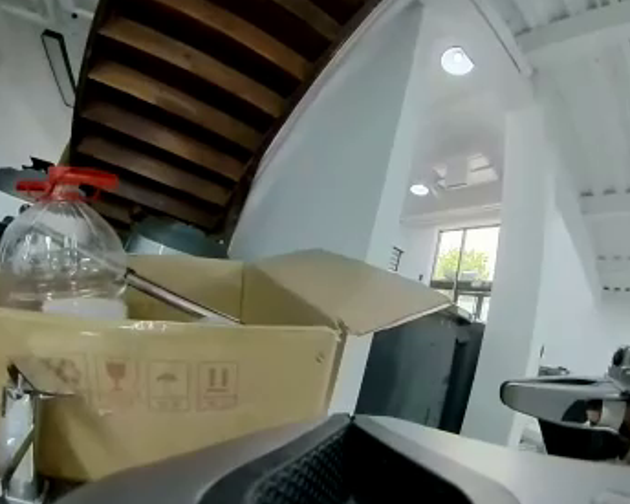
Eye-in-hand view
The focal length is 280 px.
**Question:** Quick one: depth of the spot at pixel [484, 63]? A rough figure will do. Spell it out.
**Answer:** one hundred twenty-one centimetres

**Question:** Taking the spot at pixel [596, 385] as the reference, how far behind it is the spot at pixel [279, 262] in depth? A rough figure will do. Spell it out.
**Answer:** sixty-five centimetres

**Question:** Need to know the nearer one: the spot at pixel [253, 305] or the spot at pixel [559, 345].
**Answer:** the spot at pixel [253, 305]

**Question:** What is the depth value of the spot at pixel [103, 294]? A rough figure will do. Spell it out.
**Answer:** forty-three centimetres

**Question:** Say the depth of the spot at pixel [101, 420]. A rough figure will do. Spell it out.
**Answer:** twenty-five centimetres

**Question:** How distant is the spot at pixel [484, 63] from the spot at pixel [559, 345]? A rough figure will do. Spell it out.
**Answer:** four hundred sixty-one centimetres

